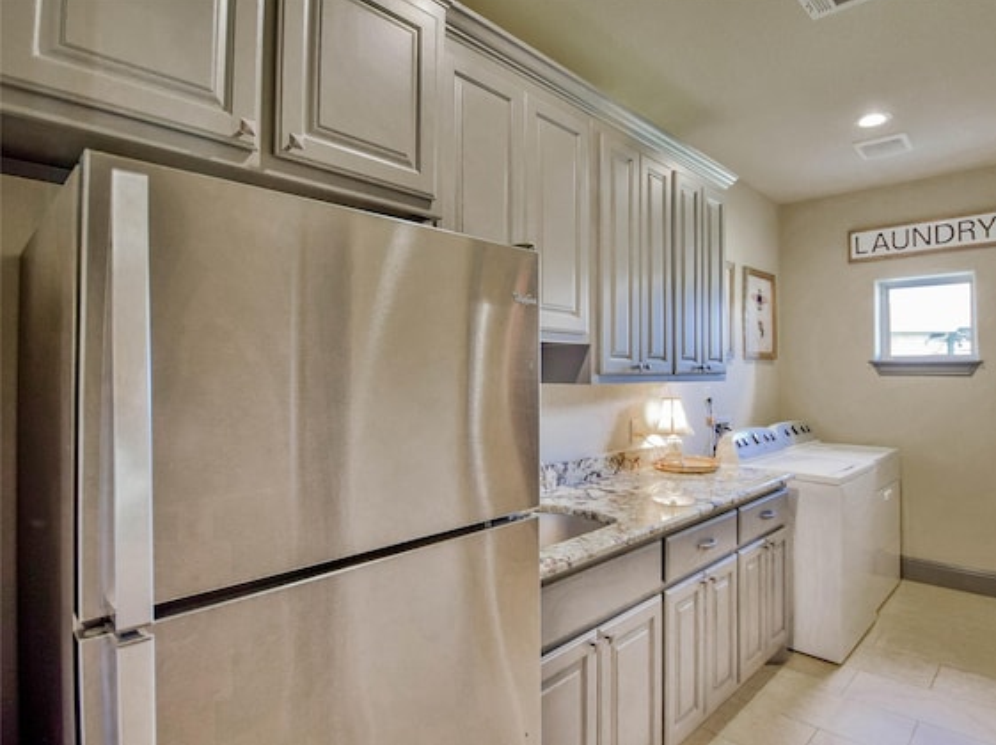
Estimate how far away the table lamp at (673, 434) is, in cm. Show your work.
Endpoints: (677, 396), (666, 463)
Actual size ~ 33.4 cm
Size in the image = sqrt((677 - 666)**2 + (463 - 396)**2) = 68 px
Focal length ~ 570 px
Distance = focal length * actual size / size in the image = 570 * 33.4 / 68 = 280.0 cm
